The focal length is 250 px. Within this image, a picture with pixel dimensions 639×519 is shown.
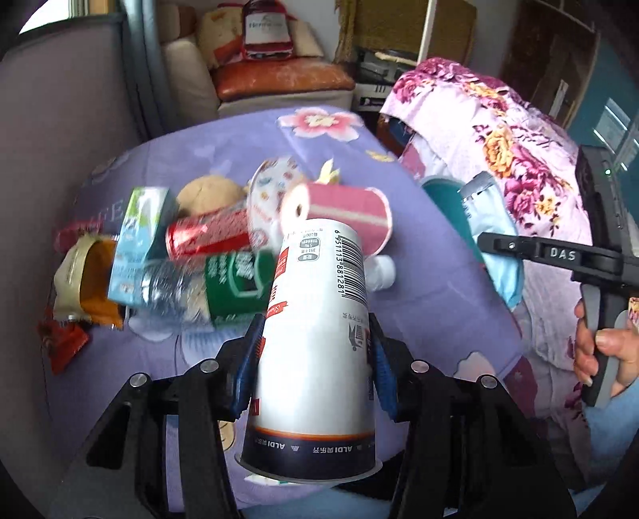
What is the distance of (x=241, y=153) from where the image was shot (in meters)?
0.357

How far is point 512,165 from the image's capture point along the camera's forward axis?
384mm

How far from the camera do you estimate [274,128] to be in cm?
39.9

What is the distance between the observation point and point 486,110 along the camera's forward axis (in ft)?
1.583

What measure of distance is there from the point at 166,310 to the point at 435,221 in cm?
33.0

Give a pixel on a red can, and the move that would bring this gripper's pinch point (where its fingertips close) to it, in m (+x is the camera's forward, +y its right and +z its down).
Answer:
(207,235), offset (0.078, -0.095, -0.057)

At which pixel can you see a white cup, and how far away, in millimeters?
[320, 326], 90 millimeters

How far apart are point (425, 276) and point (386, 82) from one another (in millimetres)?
1565

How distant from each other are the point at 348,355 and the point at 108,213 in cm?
39.9

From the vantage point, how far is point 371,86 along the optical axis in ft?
3.880

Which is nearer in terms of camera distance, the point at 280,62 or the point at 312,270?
the point at 312,270

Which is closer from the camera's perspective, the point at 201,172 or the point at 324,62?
the point at 201,172

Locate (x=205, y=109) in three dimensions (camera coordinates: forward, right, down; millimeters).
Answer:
(819, -446, -629)

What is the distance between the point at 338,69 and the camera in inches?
37.23

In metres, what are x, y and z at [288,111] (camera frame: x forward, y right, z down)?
(0.443, -0.050, -0.309)

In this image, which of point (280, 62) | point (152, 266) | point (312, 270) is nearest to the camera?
point (312, 270)

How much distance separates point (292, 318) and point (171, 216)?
7.99 inches

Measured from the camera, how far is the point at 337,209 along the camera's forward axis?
0.190 m

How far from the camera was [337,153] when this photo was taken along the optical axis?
0.360 meters
